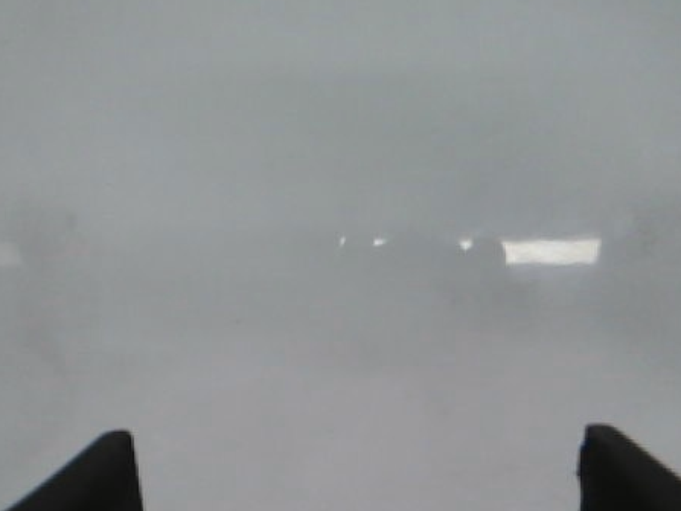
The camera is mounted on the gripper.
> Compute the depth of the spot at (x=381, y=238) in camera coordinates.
The spot at (x=381, y=238) sits about 298 millimeters away.
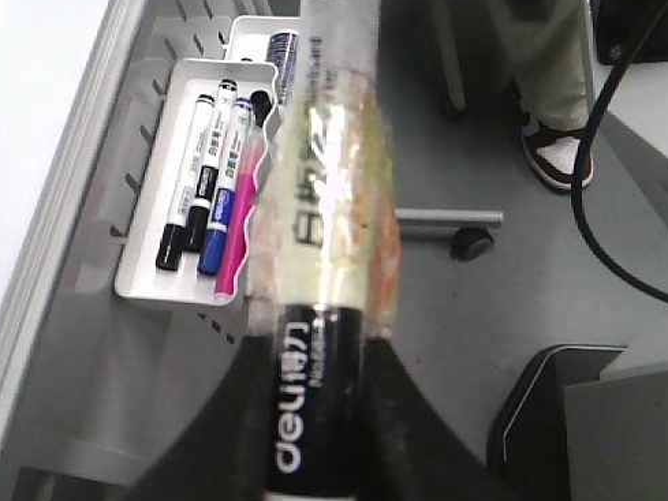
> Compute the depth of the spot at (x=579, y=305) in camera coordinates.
The spot at (x=579, y=305) sits about 1120 millimeters away.
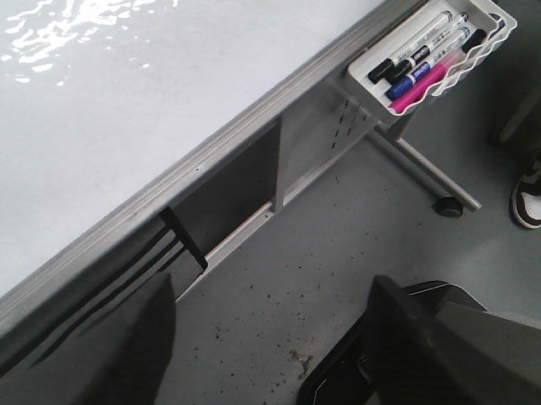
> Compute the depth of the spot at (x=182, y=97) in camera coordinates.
The spot at (x=182, y=97) sits about 268 millimeters away.
